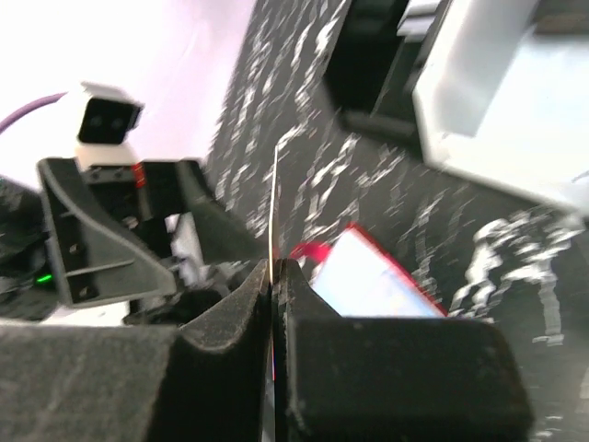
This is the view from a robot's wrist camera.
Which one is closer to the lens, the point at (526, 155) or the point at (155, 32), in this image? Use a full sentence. Of the point at (526, 155) and the point at (155, 32), the one in front from the camera's view is the point at (526, 155).
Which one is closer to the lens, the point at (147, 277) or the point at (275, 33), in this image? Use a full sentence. Of the point at (147, 277) and the point at (275, 33), the one in front from the camera's view is the point at (147, 277).
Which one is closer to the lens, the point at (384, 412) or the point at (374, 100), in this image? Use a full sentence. Of the point at (384, 412) and the point at (374, 100), the one in front from the camera's view is the point at (384, 412).
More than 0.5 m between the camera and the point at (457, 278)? Nope.
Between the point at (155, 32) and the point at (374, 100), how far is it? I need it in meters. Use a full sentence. As the crow flies, the point at (374, 100) to the point at (155, 32) is 0.448 m.
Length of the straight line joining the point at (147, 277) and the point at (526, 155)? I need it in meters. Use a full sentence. The point at (526, 155) lies at a distance from the point at (147, 277) of about 0.242 m.
